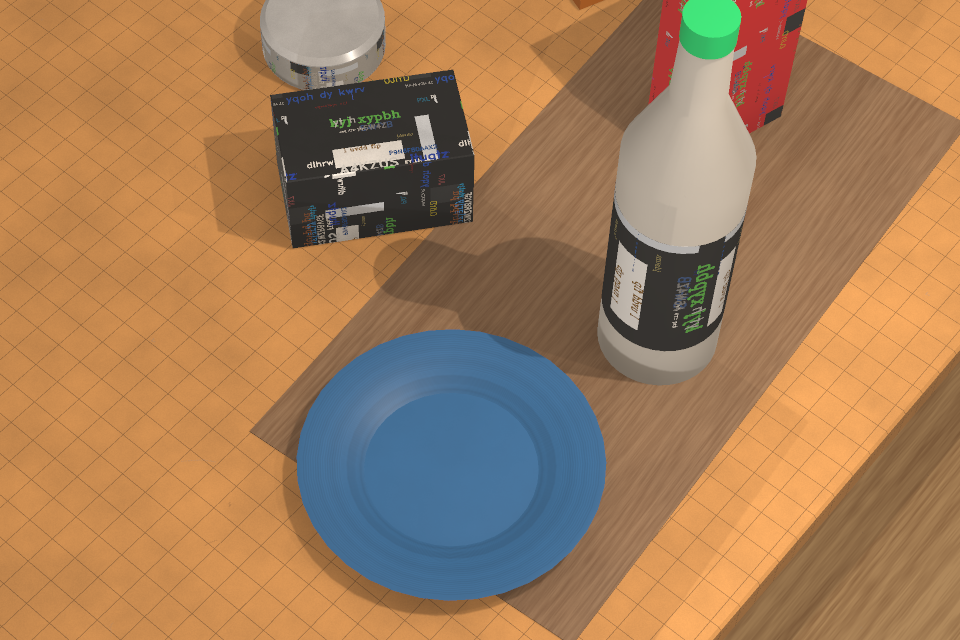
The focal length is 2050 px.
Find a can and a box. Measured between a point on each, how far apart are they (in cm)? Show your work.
Can: at (322, 40), depth: about 137.9 cm
Box: at (373, 158), depth: about 127.8 cm
Gap in the image plane: about 9.6 cm
Depth gap = 137.9 - 127.8 = 10.1 cm
Distance = sqrt(gap in the image plane^2 + depth gap^2) = sqrt(9.6^2 + 10.1^2) = 13.9 cm
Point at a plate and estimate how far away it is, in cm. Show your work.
Location: (451, 464)
Edge pixels: (297, 465), (605, 465)
Span in the image = 605 - 297 = 308 px
Actual span: about 18.4 cm
Depth = focal length * actual span / span in the image = 2050 * 18.4 / 308 = 122.5 cm
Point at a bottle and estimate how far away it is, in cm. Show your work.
Location: (678, 210)
Edge pixels: (616, 182), (748, 199)
Span in the image = sqrt((748 - 616)^2 + (199 - 182)^2) = 133 px
Actual span: about 7.4 cm
Depth = focal length * actual span / span in the image = 2050 * 7.4 / 133 = 114.1 cm
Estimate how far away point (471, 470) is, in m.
1.24
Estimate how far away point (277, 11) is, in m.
1.39
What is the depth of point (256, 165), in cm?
136.5
